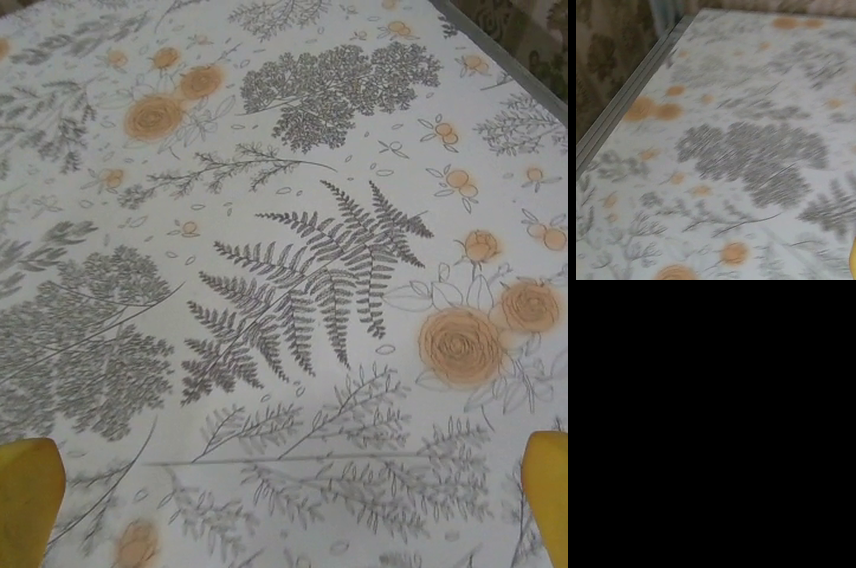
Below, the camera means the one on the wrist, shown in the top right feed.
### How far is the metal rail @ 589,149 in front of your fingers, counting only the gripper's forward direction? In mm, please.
approximately 254 mm

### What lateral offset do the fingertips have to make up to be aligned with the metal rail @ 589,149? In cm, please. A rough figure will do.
left 13 cm

